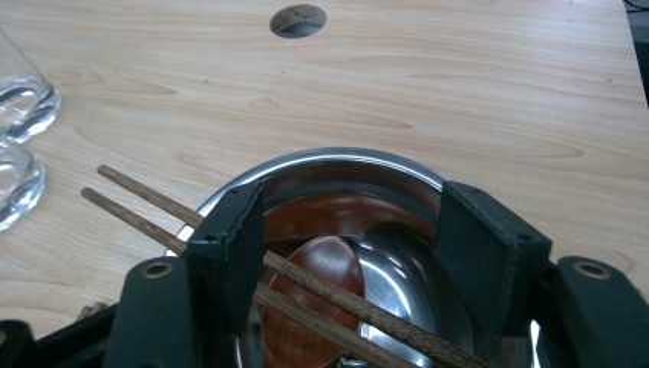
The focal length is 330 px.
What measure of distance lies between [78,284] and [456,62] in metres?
0.277

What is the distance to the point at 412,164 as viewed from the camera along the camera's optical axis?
139 millimetres

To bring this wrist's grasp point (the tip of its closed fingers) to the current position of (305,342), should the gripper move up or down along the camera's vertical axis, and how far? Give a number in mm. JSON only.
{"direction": "down", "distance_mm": 42}

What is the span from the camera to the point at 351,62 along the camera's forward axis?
9.91 inches

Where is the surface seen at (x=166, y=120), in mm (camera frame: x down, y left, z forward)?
(-45, 113, 238)

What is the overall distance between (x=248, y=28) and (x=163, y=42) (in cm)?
7.7

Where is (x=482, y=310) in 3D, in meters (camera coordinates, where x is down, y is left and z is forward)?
(0.031, -0.039, 0.080)

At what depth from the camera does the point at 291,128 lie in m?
0.223

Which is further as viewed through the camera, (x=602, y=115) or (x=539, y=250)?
(x=602, y=115)

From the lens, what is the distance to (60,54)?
0.969ft

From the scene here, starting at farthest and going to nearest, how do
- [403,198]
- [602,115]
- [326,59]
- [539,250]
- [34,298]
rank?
[326,59] > [602,115] > [34,298] > [403,198] > [539,250]

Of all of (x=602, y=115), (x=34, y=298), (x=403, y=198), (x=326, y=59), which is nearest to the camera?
(x=403, y=198)

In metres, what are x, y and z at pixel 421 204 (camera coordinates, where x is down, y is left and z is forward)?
(0.009, -0.041, 0.140)

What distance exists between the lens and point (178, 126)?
0.234 m

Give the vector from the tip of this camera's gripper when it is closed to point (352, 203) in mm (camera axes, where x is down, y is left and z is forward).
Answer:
(2, -5, 42)

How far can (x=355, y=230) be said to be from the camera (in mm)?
161

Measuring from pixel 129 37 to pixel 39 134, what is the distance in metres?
0.116

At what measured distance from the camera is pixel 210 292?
0.070 metres

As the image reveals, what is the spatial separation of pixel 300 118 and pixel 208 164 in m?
0.068

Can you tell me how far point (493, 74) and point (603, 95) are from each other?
0.220 feet

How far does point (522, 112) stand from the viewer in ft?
0.690

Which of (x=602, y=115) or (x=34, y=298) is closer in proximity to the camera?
(x=34, y=298)

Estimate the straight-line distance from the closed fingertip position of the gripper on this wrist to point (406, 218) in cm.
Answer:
4.4

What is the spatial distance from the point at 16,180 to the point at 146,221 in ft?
0.290

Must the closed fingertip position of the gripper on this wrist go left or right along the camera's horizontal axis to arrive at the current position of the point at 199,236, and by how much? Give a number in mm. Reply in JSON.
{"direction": "left", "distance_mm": 35}

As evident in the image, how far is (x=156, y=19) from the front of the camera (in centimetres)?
31.1

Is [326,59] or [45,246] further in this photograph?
[326,59]
